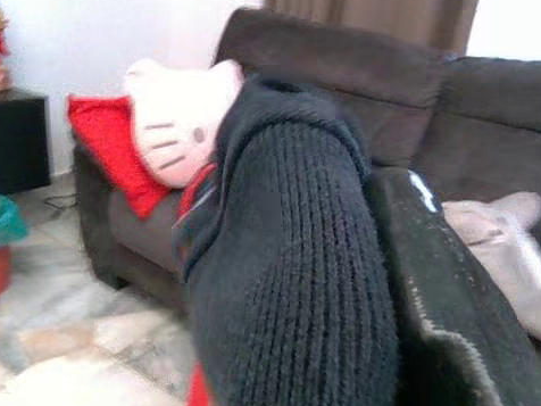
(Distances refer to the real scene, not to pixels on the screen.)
point <80, 112> / point <134, 365> distance	676 mm.
point <19, 384> / point <396, 230> distance	1290 mm.
point <146, 102> / point <110, 121> distance	134 mm.
point <396, 230> depth from viewpoint	67 mm.
